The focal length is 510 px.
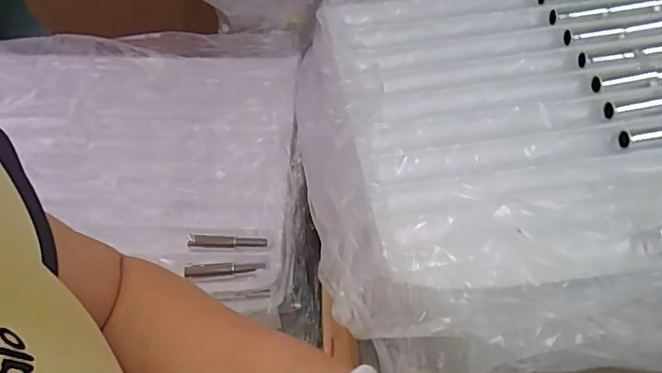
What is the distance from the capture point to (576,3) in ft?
1.59

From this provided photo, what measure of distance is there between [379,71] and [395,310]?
0.23m

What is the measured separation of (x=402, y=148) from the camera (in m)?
0.40

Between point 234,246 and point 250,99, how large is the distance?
0.19 metres

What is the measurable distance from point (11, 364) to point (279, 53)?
0.50 m

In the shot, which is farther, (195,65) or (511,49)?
(195,65)

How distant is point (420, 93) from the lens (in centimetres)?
43.1

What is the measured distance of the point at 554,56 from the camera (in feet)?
1.48

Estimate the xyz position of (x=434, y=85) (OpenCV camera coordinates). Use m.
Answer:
(0.088, -0.085, 0.436)

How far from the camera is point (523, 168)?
38.9 cm

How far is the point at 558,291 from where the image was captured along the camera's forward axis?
1.029 ft

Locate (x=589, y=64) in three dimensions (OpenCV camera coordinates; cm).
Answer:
(22.3, -10.5, 44.3)

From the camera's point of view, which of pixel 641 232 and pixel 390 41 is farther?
pixel 390 41

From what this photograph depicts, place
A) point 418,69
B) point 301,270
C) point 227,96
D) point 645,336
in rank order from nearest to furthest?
point 645,336 < point 418,69 < point 301,270 < point 227,96

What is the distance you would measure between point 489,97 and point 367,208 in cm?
16.0

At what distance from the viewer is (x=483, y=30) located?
471 millimetres

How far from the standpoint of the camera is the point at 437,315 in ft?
0.95

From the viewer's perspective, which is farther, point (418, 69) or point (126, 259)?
point (418, 69)

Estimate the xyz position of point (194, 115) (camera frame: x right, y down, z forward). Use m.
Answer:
(-0.162, -0.084, 0.608)

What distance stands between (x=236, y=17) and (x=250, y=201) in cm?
23.7

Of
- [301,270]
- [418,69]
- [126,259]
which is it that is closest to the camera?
[126,259]

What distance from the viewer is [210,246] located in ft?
1.70

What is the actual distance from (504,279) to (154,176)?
1.297ft
